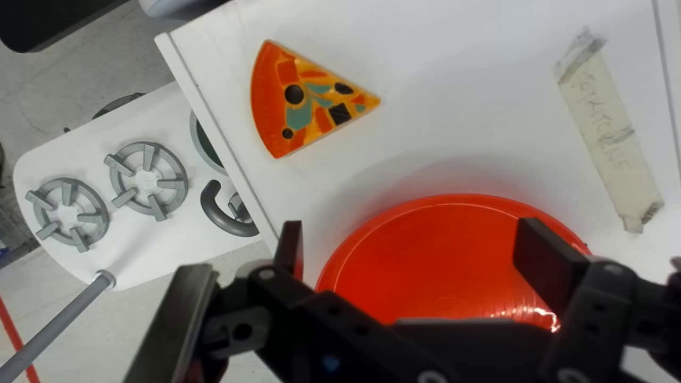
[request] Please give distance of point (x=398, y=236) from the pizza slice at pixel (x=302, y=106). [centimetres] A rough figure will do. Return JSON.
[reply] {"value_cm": 10}
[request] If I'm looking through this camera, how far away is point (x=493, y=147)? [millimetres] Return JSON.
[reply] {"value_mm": 229}
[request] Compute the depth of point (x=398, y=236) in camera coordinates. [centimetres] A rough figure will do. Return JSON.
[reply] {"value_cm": 25}
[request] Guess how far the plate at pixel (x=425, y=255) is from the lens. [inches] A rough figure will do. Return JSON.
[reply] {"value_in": 10}
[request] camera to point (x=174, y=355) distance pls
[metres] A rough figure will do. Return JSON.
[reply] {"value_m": 0.08}
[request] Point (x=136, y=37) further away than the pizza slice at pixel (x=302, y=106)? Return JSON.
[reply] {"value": true}
